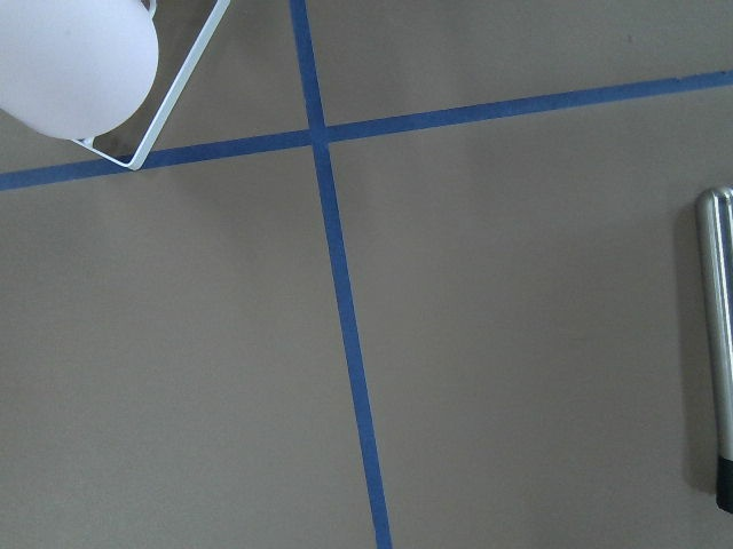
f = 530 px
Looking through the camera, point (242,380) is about 13.2 in away.
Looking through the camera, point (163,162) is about 12.8 in away.
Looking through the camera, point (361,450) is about 13.5 in away.
